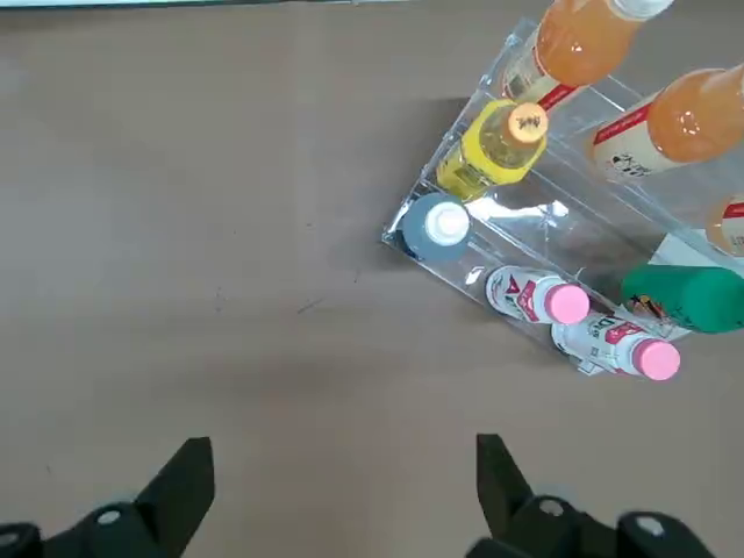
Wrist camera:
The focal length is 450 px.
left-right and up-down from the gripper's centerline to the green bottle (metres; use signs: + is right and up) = [0.32, 0.01]
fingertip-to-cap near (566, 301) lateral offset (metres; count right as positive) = 0.19
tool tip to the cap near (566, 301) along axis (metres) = 0.28
